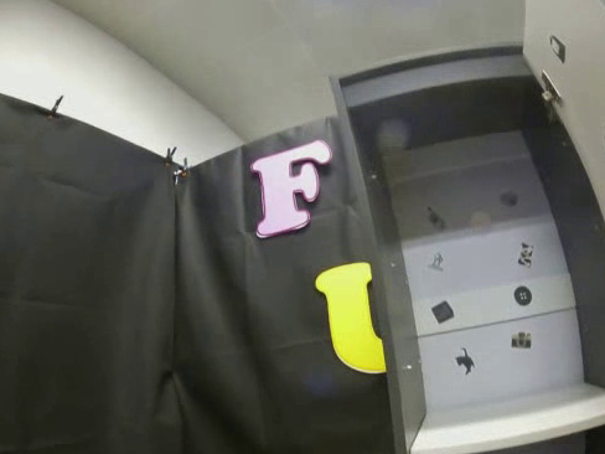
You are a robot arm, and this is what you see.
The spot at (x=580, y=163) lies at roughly 461 mm from the camera.
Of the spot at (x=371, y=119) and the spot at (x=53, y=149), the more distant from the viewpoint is the spot at (x=53, y=149).
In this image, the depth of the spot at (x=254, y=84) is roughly 2759 mm.
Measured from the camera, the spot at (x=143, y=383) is 1025 mm away.
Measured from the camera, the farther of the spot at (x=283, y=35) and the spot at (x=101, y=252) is the spot at (x=283, y=35).
